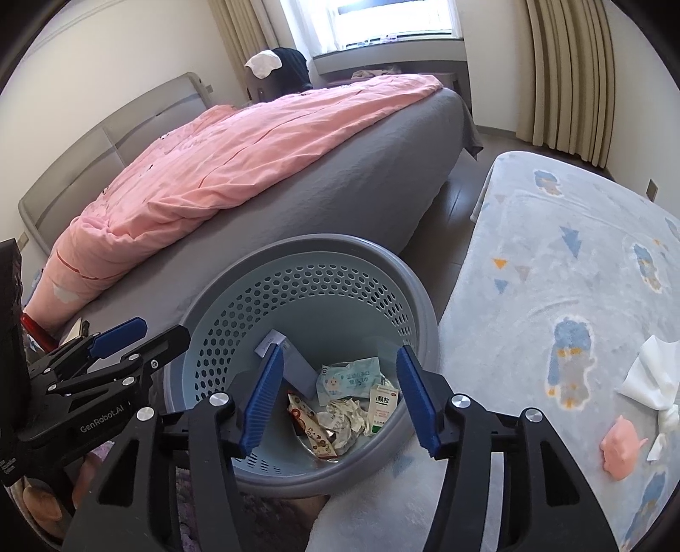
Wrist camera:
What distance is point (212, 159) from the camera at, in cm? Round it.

around 42 centimeters

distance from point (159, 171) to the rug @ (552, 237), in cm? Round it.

around 101 centimeters

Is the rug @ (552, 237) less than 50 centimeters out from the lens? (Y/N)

Y

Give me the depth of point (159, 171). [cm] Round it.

around 66 centimeters

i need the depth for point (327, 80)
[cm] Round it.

around 198 centimeters

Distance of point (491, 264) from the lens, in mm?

around 228 millimeters

